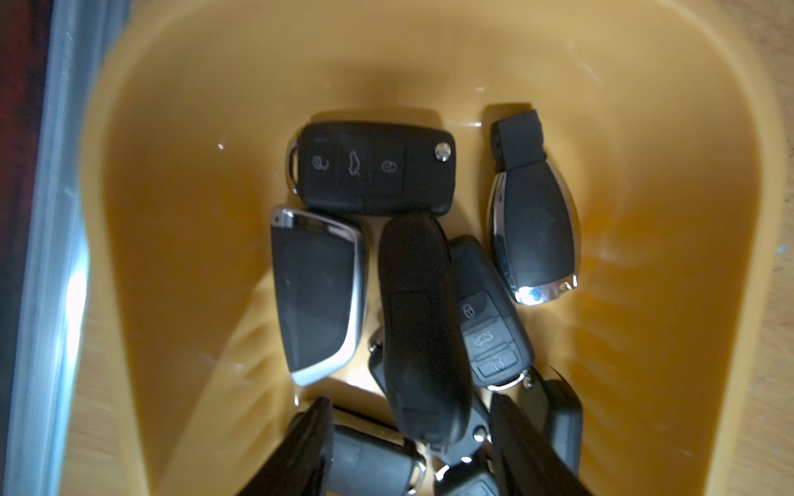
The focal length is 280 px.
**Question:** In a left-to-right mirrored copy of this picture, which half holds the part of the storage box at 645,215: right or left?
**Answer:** left

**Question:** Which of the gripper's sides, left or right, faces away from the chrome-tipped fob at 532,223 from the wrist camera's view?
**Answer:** left

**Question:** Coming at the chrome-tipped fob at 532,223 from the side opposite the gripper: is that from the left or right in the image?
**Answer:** right

